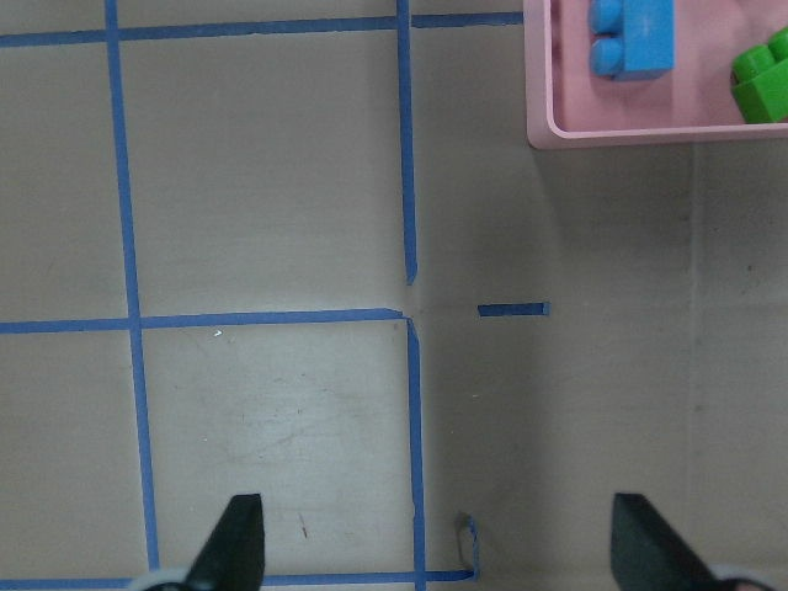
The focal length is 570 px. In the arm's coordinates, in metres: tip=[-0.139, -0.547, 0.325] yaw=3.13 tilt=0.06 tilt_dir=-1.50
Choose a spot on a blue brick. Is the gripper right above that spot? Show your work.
Blue brick: at (635, 49)
Where the gripper would land: (416, 343)
Gap right in the image ≈ 0.169 m
Gap up in the image ≈ 0.227 m
Image right, in the arm's axes = (cos(yaw), sin(yaw)) = (cos(3.13), sin(3.13)) = (-1.000, 0.012)
Image up, in the arm's axes = (-sin(yaw), cos(yaw)) = (-0.012, -1.000)
Move = gap right × image right + gap up × image up = 0.169 × (-1.000, 0.012) + 0.227 × (-0.012, -1.000) = (-0.172, -0.225) m
Goal = tip + move = (-0.139, -0.547) + (-0.172, -0.225) = (-0.311, -0.772) m
Distance to move = √((-0.172)² + (-0.225)²) = 0.283 m
Lined up (within 0.02 m)? 0.283 ≥ 0.02, so no
